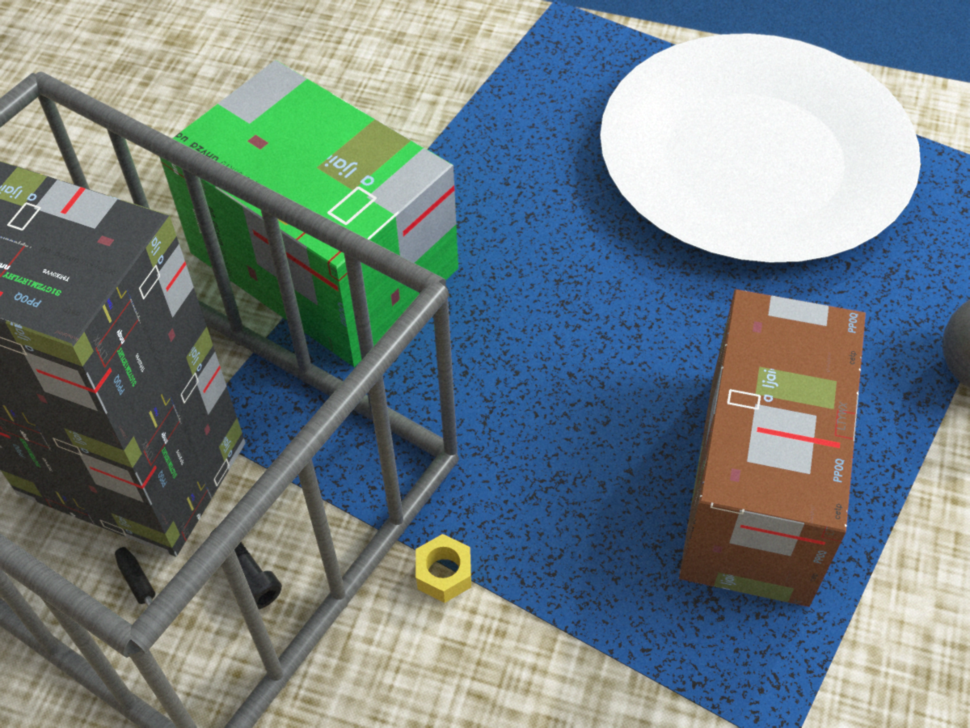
Q1. I'm wondering how far the spot at [602, 389] is from the plate at [760, 147].
A1. around 20.1 centimetres

Q2. In this image, is the spot at [234, 226] over 40 centimetres away from the camera? (Y/N)
A2. Y

Q3. How far from the camera would you say the plate at [760, 147] is?
A3. around 75.0 centimetres

Q4. is the camera less than 33 centimetres away from the spot at [770, 178]
(Y/N)
A4. N

Q5. Hey, which is nearer the camera, the spot at [602, 389] or the spot at [147, 399]?
A5. the spot at [147, 399]

Q6. distance camera the box at [776, 449]
A6. around 54.5 centimetres

Q7. the depth at the spot at [415, 197]?
A7. around 62.3 centimetres

